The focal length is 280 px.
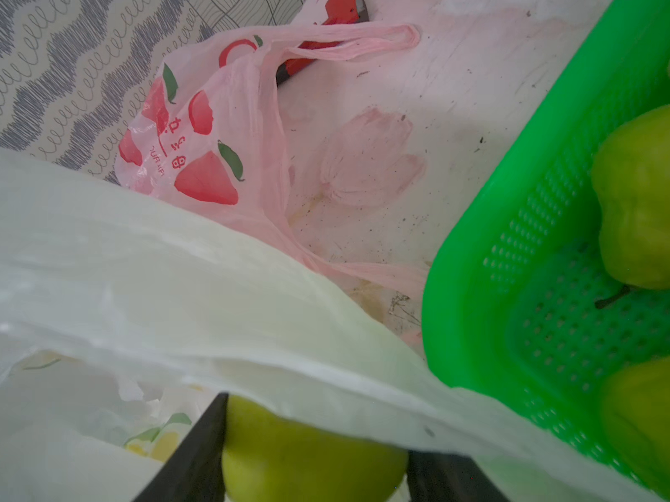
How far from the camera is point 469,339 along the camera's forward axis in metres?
0.142

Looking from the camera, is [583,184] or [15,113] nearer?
[583,184]

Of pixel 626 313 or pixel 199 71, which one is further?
pixel 199 71

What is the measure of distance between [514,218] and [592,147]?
0.068 m

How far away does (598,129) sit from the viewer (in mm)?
164

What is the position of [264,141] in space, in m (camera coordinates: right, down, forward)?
(-0.068, -0.096, 0.257)

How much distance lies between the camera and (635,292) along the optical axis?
0.185 meters

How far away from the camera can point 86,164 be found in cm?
36.9

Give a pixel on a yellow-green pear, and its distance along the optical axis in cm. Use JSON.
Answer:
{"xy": [305, 448], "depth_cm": 7.5}

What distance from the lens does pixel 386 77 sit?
0.305m

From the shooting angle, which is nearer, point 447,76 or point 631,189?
point 631,189

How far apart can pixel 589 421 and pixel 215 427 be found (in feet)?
0.698

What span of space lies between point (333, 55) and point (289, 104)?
7.5cm

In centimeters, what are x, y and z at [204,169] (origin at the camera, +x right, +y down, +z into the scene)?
(-10.9, -6.3, 22.4)

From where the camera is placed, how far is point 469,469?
0.218 feet

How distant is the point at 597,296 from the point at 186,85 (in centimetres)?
36.9

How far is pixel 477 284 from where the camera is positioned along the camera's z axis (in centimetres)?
15.5

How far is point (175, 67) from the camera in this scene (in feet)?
0.859
